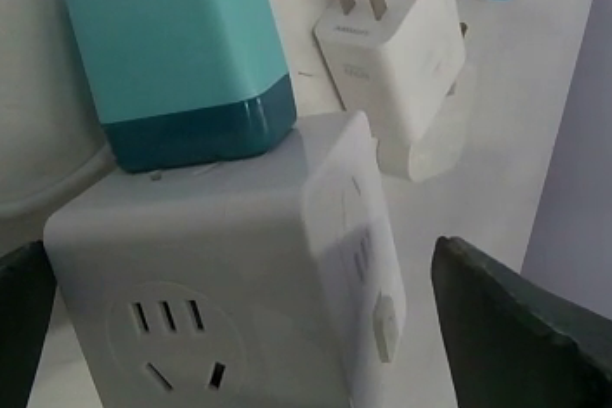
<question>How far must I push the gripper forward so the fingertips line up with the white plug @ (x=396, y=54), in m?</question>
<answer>Roughly 0.093 meters.</answer>
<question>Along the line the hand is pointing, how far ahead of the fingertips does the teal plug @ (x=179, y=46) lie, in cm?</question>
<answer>Around 2.7 centimeters to go.</answer>
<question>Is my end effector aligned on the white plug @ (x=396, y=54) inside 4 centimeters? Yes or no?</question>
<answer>No.</answer>
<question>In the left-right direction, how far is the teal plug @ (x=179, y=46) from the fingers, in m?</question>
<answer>It's 0.013 meters to the left.</answer>
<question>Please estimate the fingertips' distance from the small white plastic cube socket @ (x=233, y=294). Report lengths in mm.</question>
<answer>Close to 22 millimeters.</answer>
